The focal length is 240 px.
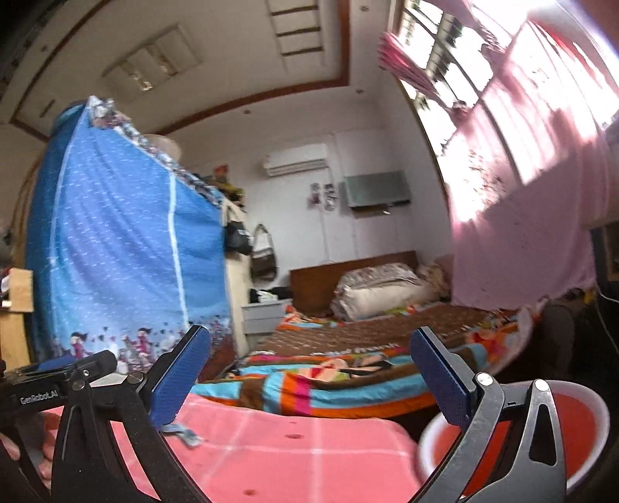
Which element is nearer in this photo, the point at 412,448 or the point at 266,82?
the point at 412,448

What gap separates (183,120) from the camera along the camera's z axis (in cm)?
275.2

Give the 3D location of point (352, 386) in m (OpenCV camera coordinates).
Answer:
(0.120, 0.332, 0.547)

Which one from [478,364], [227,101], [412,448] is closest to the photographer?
[412,448]

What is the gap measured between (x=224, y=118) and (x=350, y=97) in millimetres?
1792

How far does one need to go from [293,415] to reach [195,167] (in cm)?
346.6

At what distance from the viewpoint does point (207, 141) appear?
307.8 cm

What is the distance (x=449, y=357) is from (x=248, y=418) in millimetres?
314

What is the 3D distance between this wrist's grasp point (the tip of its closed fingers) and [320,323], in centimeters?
186.5

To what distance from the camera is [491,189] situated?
1.05 m

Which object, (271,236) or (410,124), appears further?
(271,236)

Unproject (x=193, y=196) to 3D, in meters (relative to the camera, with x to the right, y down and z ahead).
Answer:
(-0.808, -0.443, 1.527)

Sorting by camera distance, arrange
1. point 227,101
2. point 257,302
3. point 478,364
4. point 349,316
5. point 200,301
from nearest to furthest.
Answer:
point 478,364
point 200,301
point 349,316
point 257,302
point 227,101

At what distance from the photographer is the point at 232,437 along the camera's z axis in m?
0.23

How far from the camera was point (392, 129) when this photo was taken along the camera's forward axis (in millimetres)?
2492

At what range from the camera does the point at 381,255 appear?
2559mm

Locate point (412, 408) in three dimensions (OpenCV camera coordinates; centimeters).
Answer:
(26.6, 37.5, 46.4)

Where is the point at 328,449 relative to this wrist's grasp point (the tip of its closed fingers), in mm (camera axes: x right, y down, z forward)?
(24, 182, 78)

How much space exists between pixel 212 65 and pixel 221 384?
3.08 m

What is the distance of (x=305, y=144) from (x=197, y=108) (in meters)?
1.65

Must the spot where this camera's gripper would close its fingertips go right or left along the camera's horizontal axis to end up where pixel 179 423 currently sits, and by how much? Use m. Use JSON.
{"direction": "left", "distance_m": 0.184}

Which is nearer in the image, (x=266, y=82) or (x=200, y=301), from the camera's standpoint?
(x=200, y=301)

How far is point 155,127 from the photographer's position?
268.6 cm

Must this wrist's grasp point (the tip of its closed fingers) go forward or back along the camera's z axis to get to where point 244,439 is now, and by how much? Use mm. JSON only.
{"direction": "forward", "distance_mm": 98}

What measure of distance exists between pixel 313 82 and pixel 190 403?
11.131 ft

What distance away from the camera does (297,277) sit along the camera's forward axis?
2.56 metres

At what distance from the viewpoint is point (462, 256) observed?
1.44 metres
